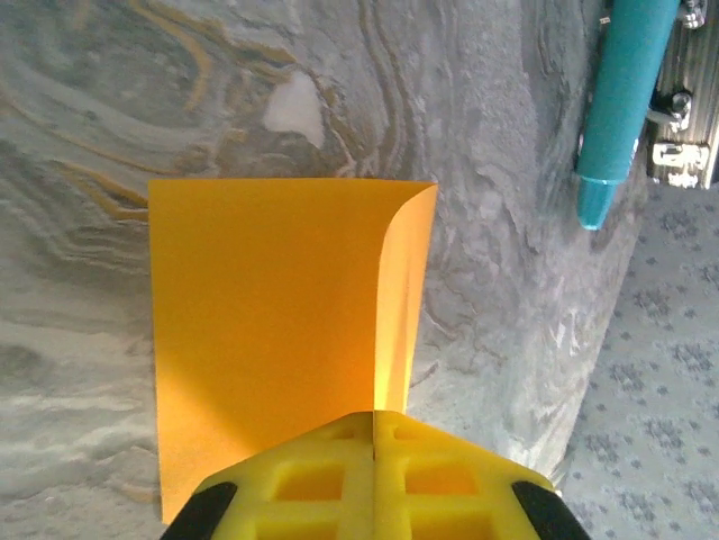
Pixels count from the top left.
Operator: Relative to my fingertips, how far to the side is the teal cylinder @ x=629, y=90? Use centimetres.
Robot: Right by 15.7 cm.
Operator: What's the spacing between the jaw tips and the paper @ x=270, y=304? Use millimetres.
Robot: 38 mm.
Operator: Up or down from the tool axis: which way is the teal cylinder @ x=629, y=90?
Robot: Up.
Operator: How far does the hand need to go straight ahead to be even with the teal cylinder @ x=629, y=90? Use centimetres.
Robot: 22.0 cm.
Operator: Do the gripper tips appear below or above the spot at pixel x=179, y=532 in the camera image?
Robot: Above.
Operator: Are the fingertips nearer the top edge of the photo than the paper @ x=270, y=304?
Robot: No.
